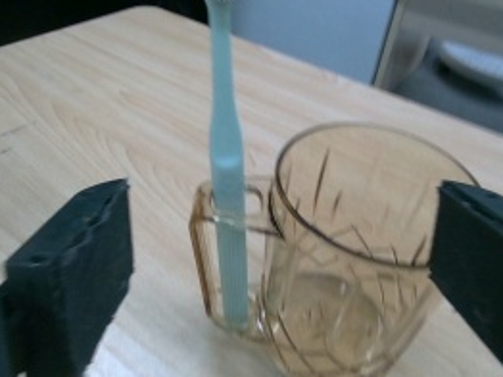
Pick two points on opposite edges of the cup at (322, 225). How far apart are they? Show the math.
Real size ~ 11.6 cm
Edge pixels: (278, 366), (356, 123)
Apparent size = sqrt((356 - 278)**2 + (366 - 123)**2) = 255 px
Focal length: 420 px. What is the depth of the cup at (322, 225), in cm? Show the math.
Distance = focal length * real size / apparent size = 420 * 11.6 / 255 = 19.1 cm
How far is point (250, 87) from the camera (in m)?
0.412
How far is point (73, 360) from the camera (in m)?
0.068
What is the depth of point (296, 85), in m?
0.425
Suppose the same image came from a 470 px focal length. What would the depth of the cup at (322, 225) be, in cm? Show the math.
Distance = focal length * real size / apparent size = 470 * 11.6 / 255 = 21.4 cm
